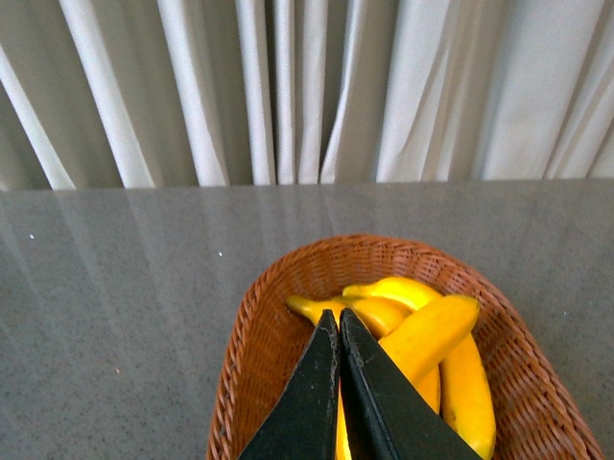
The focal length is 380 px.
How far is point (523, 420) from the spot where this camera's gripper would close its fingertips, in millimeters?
262

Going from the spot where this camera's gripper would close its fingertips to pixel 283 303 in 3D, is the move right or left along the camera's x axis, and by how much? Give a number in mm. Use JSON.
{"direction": "left", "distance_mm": 31}

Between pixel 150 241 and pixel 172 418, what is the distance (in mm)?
290

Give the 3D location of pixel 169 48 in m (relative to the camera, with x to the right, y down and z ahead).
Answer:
(-0.205, -0.277, 0.564)

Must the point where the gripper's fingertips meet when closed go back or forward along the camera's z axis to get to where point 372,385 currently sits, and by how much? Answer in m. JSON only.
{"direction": "back", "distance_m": 0.030}

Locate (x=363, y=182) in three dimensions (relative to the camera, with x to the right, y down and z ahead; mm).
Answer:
(103, -96, 704)

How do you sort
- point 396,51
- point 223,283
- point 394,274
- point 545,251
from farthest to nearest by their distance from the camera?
point 396,51 → point 545,251 → point 223,283 → point 394,274

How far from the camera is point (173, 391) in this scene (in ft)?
1.13

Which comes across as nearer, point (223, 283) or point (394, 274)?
point (394, 274)

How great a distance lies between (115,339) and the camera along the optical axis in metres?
0.40

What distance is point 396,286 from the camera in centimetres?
38.3

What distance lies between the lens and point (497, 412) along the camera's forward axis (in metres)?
0.30

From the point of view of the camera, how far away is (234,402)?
0.869ft

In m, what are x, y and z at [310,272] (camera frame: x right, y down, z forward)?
(0.003, 0.041, 0.411)

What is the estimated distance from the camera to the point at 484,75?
1.942ft

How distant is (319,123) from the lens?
2.023 ft

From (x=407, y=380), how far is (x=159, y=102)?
0.67m

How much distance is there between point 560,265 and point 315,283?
32.5cm

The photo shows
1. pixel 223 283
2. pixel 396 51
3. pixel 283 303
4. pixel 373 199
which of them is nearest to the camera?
pixel 283 303

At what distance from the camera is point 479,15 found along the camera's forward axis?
0.53m

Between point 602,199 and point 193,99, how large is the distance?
0.69m

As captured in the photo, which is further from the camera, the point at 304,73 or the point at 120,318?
the point at 304,73

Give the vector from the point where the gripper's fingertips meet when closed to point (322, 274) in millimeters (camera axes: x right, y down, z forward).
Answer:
(9, 21, 318)

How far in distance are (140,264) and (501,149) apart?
23.58 inches

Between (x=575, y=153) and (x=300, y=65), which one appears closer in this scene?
(x=300, y=65)

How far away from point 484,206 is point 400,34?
29.5 centimetres

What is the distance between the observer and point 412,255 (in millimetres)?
405
